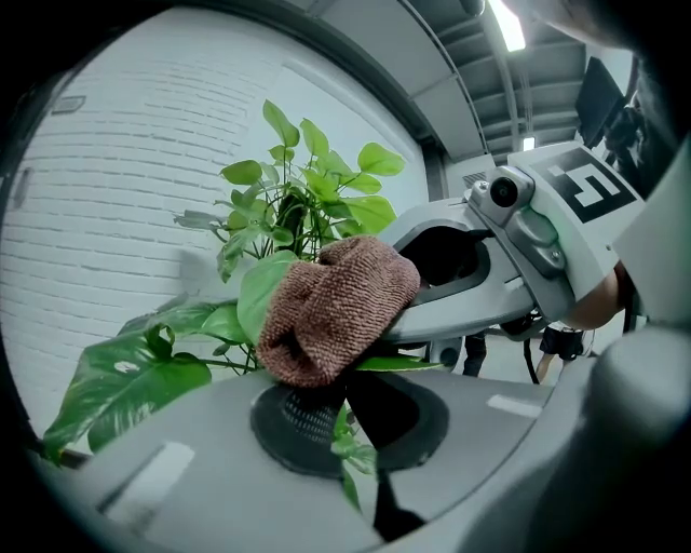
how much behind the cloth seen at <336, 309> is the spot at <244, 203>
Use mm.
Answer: approx. 360 mm
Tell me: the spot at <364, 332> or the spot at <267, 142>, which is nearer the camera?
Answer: the spot at <364, 332>
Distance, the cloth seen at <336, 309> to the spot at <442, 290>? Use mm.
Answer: approx. 75 mm
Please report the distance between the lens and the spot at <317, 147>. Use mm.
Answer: approx. 392 mm
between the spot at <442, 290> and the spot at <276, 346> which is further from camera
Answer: the spot at <442, 290>
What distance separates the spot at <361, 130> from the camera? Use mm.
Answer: approx. 1169 mm
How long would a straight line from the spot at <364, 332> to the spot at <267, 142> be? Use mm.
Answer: approx. 1025 mm
